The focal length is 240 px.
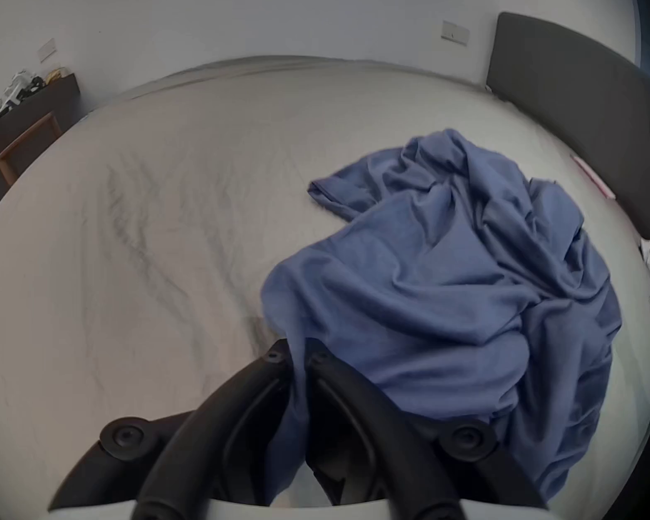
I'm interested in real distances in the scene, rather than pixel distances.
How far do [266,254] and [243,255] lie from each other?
18 mm

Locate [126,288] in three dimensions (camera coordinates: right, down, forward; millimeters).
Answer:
(-154, 27, 141)

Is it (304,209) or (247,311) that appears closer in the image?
(247,311)

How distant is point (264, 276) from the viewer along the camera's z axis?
0.166 m

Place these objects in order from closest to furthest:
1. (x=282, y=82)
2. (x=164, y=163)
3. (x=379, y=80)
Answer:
(x=164, y=163) → (x=282, y=82) → (x=379, y=80)

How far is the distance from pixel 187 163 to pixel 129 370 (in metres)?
0.243

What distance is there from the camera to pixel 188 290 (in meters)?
0.151

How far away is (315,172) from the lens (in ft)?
0.813

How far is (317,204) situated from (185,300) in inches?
5.52

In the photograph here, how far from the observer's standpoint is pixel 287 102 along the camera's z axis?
394 millimetres

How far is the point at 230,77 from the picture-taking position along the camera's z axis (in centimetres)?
55.9

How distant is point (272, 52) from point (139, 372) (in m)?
1.150

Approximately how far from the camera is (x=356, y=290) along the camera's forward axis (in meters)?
0.146

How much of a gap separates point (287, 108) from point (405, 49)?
0.941 metres

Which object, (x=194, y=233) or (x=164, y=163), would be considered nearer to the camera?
(x=194, y=233)

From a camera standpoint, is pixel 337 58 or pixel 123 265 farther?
pixel 337 58

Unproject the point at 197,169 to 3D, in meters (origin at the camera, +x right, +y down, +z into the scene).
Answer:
(-0.150, -0.106, 0.237)

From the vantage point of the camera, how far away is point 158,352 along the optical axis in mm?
122

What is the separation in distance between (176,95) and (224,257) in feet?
2.066

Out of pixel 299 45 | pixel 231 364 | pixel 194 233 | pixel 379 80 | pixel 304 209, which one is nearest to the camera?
pixel 231 364

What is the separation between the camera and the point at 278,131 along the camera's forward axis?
30.6 cm

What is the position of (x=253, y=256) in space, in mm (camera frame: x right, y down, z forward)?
(-54, -2, 175)

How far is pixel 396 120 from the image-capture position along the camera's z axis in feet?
1.247
